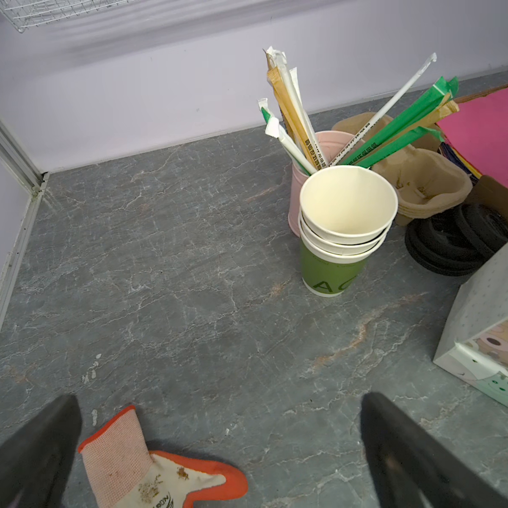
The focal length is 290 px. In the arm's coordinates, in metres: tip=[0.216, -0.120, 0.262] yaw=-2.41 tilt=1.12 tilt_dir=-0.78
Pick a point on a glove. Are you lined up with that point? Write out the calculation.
Glove: pixel (153, 474)
Spot straight below the gripper: (243, 458)
Offset right in the picture ≈ -0.089 m
Offset up in the picture ≈ -0.013 m
Picture right, in the arm's axes = (cos(yaw), sin(yaw)) = (cos(-2.41), sin(-2.41)) = (-0.744, -0.668)
Picture up, in the arm's axes = (-sin(yaw), cos(yaw)) = (0.668, -0.744)
Move = offset right × picture right + offset up × picture up = -0.089 × (-0.744, -0.668) + (-0.013) × (0.668, -0.744) = (0.058, 0.069) m
New position = tip + move = (0.216, -0.120) + (0.058, 0.069) = (0.274, -0.051) m
Distance to move = √(0.058² + 0.069²) = 0.090 m
Lined up (within 0.02 m)? 0.090 ≥ 0.02, so no
